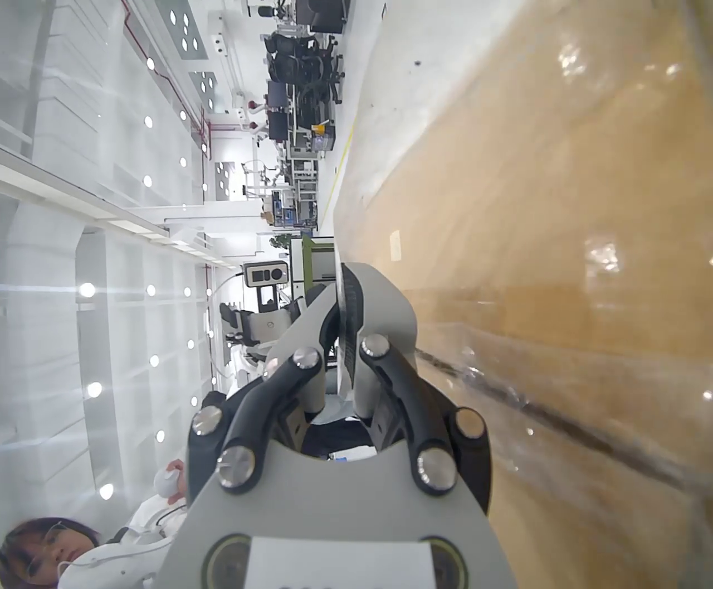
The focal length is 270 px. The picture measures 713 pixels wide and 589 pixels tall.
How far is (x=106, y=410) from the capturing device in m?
3.97

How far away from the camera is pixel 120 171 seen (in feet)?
13.63

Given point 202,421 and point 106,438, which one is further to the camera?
point 106,438

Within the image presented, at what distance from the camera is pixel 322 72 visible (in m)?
3.51

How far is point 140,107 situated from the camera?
4427 millimetres

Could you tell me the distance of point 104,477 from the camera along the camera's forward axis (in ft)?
12.37

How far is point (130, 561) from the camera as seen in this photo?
0.34 meters

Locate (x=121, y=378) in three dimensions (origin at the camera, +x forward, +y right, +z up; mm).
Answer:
(4279, -3726, -1522)

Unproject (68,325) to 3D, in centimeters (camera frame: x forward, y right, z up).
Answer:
(349.9, -385.0, -53.4)

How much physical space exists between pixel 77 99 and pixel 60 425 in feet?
14.44

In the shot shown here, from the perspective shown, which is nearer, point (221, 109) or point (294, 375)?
point (294, 375)

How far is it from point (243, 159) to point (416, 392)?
23.085ft

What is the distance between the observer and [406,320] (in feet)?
0.32

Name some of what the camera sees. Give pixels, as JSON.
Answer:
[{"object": "white tabletop", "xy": [400, 95]}, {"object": "brown cardboard box", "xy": [528, 183]}]

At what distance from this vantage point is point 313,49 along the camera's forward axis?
3411 millimetres

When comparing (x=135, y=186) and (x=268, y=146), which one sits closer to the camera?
(x=135, y=186)

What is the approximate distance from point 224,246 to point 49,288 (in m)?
3.73

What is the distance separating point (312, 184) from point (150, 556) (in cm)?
566.6
